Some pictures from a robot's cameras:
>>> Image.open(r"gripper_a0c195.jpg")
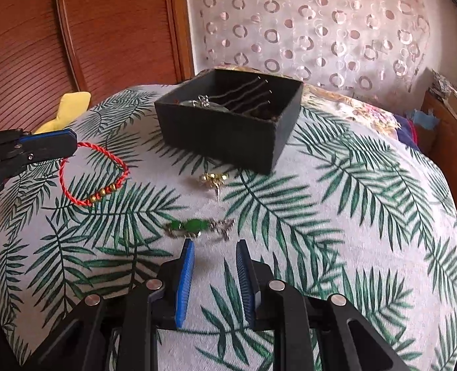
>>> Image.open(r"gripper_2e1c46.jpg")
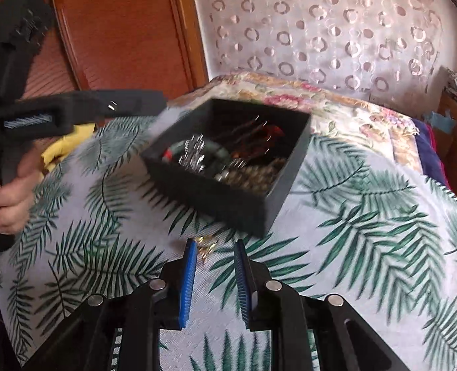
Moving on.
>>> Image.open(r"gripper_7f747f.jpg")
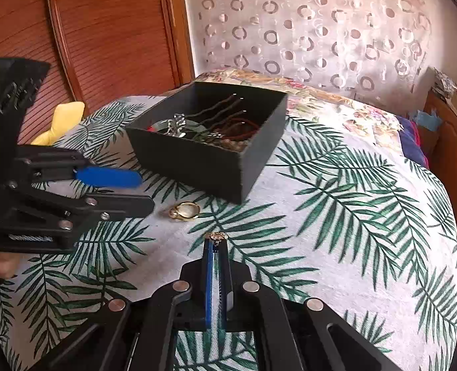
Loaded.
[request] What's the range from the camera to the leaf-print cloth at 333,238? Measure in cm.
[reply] 14.7 centimeters
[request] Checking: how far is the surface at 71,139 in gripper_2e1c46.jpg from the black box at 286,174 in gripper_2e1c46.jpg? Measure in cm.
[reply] 65.3 centimeters
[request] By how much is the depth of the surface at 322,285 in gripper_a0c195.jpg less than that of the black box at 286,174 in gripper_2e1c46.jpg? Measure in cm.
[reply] 3.5 centimeters
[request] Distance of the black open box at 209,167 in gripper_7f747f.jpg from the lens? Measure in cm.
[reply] 15.9 centimeters
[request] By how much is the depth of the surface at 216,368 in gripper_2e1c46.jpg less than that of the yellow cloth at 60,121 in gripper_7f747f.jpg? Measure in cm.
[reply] 36.1 centimeters
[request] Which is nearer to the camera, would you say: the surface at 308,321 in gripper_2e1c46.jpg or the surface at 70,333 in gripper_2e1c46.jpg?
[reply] the surface at 70,333 in gripper_2e1c46.jpg
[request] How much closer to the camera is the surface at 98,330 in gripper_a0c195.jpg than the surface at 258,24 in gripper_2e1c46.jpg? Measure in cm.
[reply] 144.0 centimeters
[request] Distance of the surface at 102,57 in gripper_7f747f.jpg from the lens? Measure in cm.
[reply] 70.2 centimeters
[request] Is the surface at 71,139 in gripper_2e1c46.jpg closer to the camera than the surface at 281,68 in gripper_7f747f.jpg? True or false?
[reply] true
